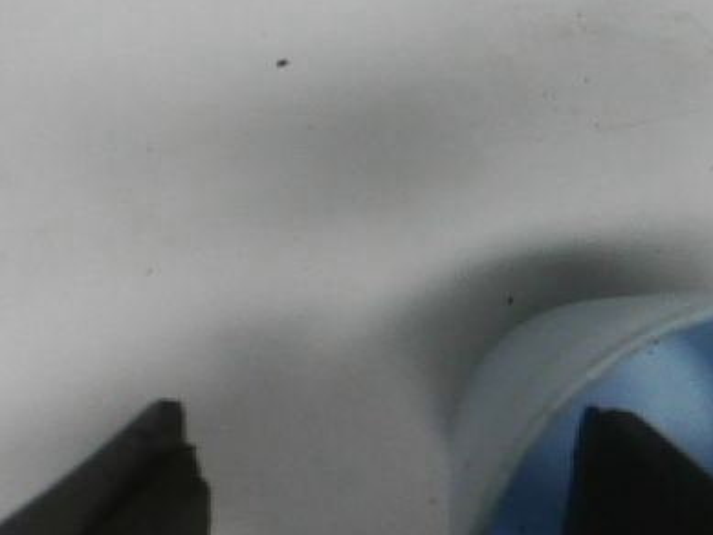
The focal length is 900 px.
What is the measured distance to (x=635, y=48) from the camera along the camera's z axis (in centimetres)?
17.4

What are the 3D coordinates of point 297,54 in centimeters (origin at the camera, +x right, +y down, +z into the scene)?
(-1.1, -4.1, 17.2)

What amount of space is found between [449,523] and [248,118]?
0.283 ft

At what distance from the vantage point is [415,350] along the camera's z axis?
0.175m

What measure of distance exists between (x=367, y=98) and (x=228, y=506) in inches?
3.27

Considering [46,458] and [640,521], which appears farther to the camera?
[46,458]

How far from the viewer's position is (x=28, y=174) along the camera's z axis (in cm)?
17.2

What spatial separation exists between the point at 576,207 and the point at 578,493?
0.073m

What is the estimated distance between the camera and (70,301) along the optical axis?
17.3cm

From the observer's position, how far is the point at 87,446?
0.572 feet

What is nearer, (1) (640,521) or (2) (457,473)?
(1) (640,521)

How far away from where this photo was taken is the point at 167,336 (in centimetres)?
17.4

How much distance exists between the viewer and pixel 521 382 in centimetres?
15.8

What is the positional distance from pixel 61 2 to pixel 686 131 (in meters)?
0.122

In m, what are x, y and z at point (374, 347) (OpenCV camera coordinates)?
(0.004, 0.016, 0.175)

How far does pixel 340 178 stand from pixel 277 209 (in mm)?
13

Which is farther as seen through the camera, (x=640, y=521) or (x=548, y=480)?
(x=548, y=480)

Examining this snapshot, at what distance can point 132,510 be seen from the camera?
9.4cm

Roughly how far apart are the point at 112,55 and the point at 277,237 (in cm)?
4.6

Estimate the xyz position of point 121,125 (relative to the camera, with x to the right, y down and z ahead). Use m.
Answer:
(-0.044, -0.027, 0.172)

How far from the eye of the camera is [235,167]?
17.3cm
